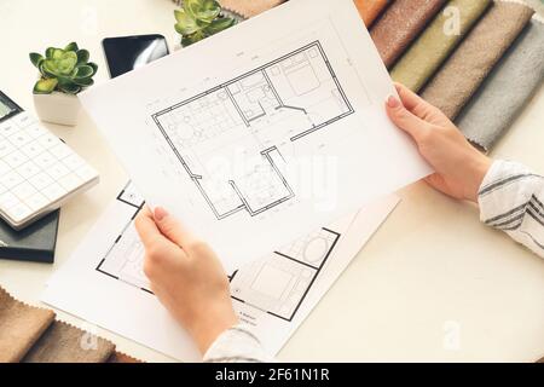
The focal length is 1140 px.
In camera coordinates, the blueprint paper at (253, 284) has a depth of 114.9 centimeters.
The distance from the black smartphone at (132, 52) to the colorful fabric swatch at (69, 346) is 35.7 centimeters.
The z-distance from the camera to point (174, 271) is 109.8 centimeters.
